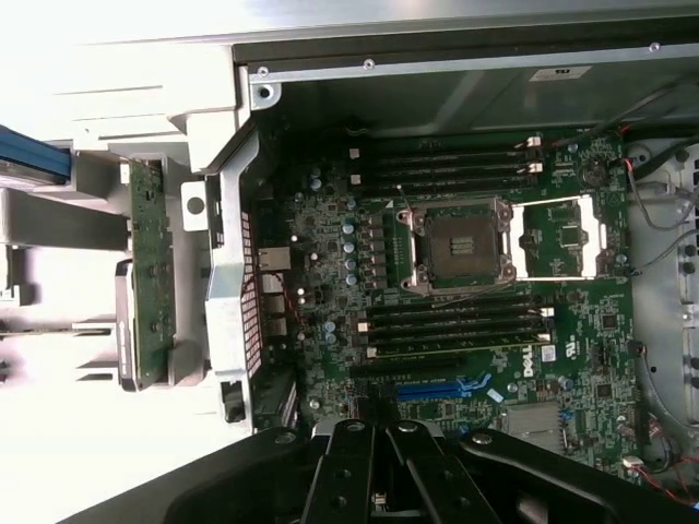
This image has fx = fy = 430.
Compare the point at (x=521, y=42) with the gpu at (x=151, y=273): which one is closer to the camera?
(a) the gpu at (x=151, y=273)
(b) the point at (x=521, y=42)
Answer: (b) the point at (x=521, y=42)
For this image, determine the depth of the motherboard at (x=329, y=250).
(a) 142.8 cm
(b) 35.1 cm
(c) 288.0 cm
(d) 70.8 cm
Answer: (b) 35.1 cm
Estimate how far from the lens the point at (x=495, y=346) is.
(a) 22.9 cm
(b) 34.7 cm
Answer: (b) 34.7 cm
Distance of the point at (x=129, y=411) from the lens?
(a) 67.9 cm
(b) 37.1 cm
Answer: (b) 37.1 cm
